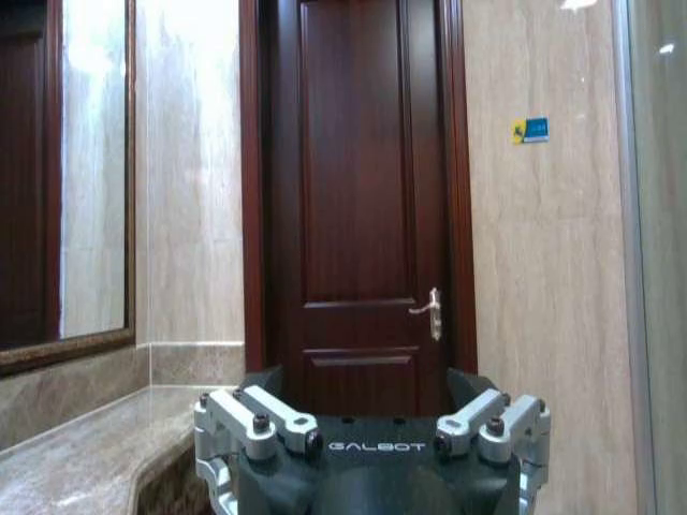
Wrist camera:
point (128, 279) observed depth: 1.2 metres.
point (5, 99) observed depth: 0.8 metres.
point (204, 222) observed depth: 1.3 metres.
point (602, 387) observed depth: 1.2 metres.
point (98, 20) observed depth: 1.3 metres.
point (559, 392) observed depth: 1.2 metres.
estimated depth of point (180, 231): 1.3 metres.
